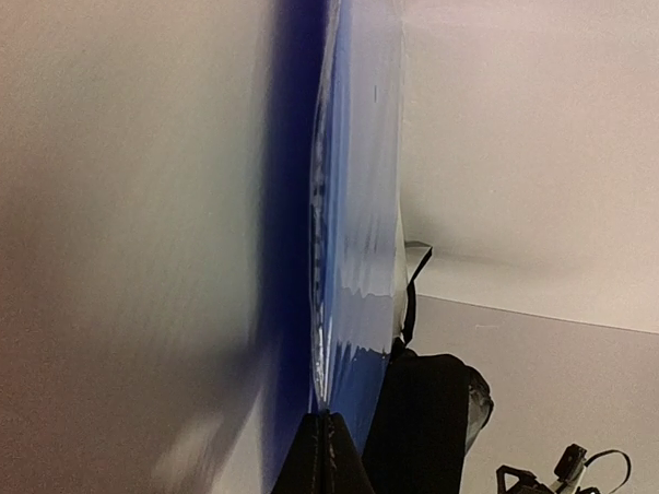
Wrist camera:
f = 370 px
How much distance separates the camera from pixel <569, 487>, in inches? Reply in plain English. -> The range from the camera to pixel <569, 487> is 15.6 in.
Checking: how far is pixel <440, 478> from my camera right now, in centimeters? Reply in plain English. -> Pixel <440, 478> is at a depth of 25.8 cm.
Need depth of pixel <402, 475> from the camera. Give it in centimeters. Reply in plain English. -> The z-distance from the camera to pixel <402, 475> is 27.1 cm.
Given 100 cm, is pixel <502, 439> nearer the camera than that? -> Yes
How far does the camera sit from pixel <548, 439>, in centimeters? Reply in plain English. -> Measured from the camera, pixel <548, 439> is 68.8 cm away.
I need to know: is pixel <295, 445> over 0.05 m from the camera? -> Yes
